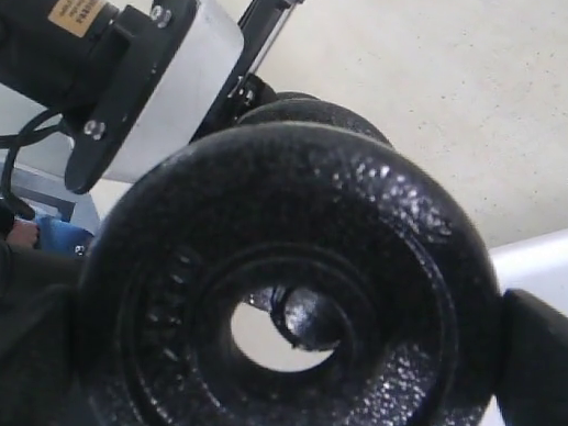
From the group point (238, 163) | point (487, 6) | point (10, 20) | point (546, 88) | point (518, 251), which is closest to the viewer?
point (238, 163)

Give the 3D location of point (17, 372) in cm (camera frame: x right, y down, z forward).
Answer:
(-3.8, 2.3, 8.1)

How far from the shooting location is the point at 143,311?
9.4cm

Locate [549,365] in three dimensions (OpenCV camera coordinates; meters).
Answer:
(0.042, 0.024, 0.087)

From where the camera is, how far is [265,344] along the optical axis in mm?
92

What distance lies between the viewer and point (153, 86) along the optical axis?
0.175 metres

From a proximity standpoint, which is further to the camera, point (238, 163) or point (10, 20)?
point (10, 20)

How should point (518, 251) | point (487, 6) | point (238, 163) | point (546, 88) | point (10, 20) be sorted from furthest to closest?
1. point (487, 6)
2. point (546, 88)
3. point (518, 251)
4. point (10, 20)
5. point (238, 163)

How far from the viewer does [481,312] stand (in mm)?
94

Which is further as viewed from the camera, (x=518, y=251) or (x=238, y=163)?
(x=518, y=251)

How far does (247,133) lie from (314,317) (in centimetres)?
3.5

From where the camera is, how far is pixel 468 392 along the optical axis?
9.6 centimetres

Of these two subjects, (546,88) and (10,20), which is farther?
(546,88)

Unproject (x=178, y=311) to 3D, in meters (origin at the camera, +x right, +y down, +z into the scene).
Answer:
(-0.018, 0.017, 0.094)

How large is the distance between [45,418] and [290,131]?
0.060 meters

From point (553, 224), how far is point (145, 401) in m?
0.298

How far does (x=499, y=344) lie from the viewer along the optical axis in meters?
0.097

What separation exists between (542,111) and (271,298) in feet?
1.021

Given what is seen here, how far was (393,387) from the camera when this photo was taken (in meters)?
0.097

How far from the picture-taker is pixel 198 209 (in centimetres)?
9.0

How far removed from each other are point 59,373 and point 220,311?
28 millimetres

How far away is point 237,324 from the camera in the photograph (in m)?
0.441

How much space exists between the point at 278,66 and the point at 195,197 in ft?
1.484
